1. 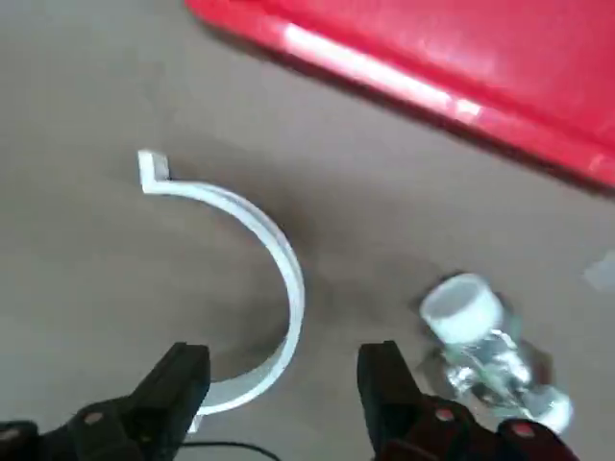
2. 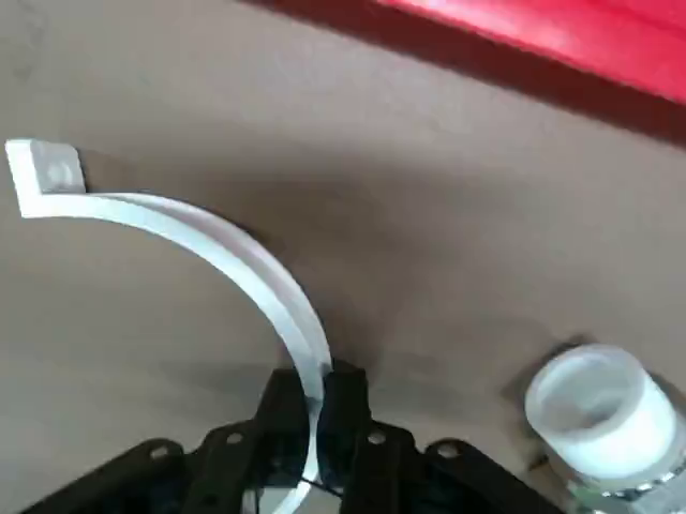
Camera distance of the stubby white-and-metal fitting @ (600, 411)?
I'd estimate 13 cm.
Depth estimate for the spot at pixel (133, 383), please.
18 cm, roughly.
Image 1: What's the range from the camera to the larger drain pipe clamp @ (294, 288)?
Approximately 23 cm.
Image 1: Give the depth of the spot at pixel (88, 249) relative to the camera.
Estimated at 26 cm.
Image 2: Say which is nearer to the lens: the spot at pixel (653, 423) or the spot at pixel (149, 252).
It looks like the spot at pixel (653, 423) is nearer.
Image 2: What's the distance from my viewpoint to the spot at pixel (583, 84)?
Its depth is about 13 cm.
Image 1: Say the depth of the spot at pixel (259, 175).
23 cm, roughly.
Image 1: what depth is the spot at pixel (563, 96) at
I'd estimate 21 cm.
